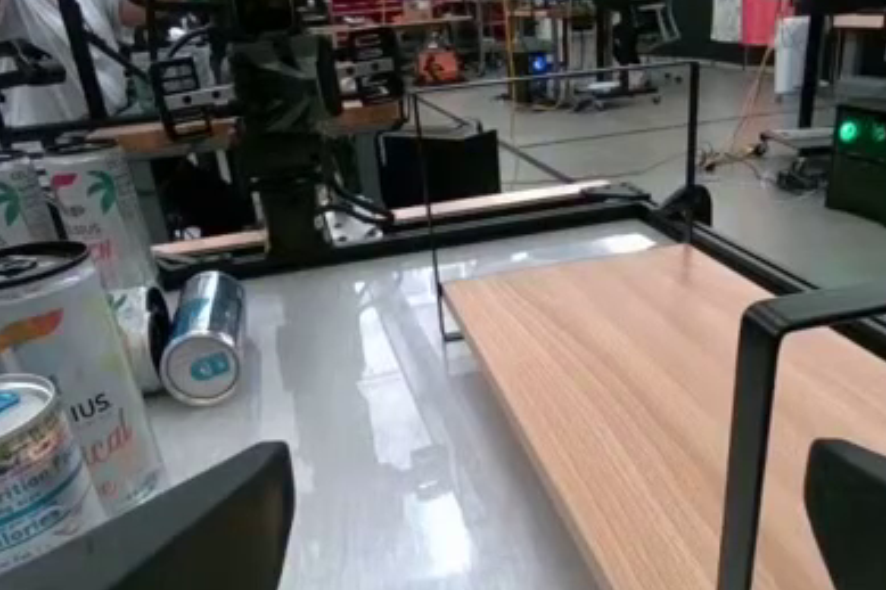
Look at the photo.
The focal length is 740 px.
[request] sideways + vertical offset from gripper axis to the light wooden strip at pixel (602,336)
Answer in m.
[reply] 0.060m right, then 0.085m down
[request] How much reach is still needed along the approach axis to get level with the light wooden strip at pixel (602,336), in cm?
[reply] 32.2cm
